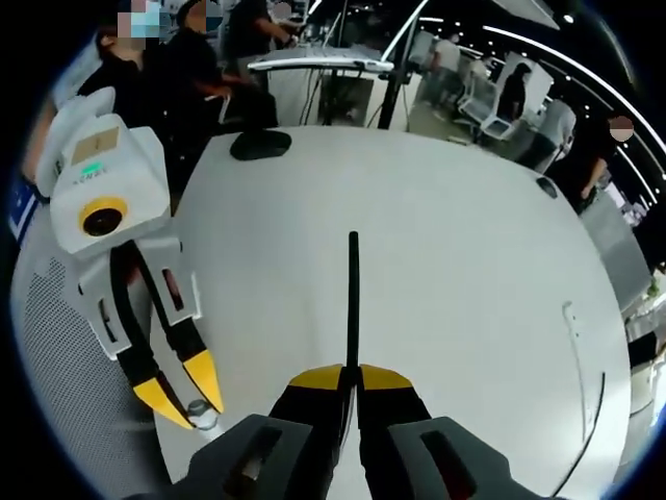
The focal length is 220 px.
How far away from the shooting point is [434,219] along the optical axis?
276mm

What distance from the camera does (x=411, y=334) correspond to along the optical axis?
7.41 inches

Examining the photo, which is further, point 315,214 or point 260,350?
point 315,214

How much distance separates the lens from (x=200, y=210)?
23.1 cm

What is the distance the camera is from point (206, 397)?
101mm

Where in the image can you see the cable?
(353, 293)

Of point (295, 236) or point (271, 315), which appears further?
point (295, 236)

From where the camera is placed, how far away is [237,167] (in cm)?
28.1

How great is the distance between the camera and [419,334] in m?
0.189

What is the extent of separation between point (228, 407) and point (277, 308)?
0.100 meters

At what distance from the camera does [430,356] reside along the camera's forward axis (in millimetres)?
178

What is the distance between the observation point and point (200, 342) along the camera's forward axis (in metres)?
0.107

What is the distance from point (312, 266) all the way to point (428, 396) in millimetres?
165

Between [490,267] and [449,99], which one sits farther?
[449,99]

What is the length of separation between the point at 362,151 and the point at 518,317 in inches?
13.71

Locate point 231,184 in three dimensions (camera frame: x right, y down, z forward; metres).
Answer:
(-0.151, -0.100, 0.260)

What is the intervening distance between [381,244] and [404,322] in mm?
89

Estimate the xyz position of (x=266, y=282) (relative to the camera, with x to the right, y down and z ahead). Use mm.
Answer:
(-71, 22, 197)
